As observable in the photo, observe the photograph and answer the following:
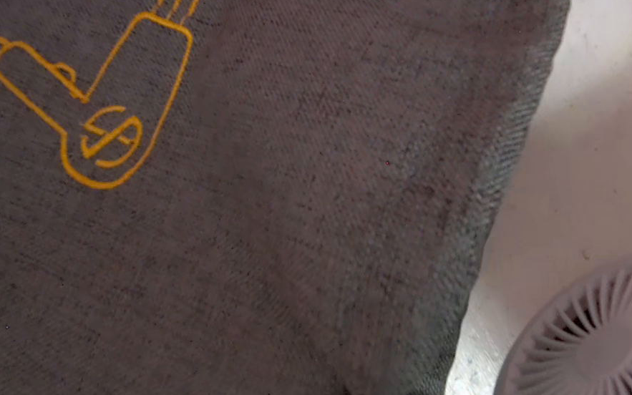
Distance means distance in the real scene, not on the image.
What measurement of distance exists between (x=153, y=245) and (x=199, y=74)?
0.158 feet

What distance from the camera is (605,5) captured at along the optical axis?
15.2cm

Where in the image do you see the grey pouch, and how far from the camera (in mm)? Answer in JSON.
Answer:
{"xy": [161, 94], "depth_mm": 149}

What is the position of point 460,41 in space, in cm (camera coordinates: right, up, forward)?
(3.9, 3.9, 12.1)

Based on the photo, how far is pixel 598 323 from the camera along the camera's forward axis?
0.104 metres

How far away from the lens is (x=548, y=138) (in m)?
0.160

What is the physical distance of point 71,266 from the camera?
15.0 cm

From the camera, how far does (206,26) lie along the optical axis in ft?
0.480

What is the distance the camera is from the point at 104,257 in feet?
0.486

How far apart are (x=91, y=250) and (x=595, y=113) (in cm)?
16.8

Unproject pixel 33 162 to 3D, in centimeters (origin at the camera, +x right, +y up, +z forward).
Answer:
(-8.4, 1.1, 15.6)

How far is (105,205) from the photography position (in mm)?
151

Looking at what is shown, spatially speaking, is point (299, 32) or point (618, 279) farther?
point (299, 32)

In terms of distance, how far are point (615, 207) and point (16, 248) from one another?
0.193 metres

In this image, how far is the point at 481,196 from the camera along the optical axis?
0.106 meters

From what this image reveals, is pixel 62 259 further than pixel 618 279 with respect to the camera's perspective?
Yes

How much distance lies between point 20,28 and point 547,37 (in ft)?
0.519
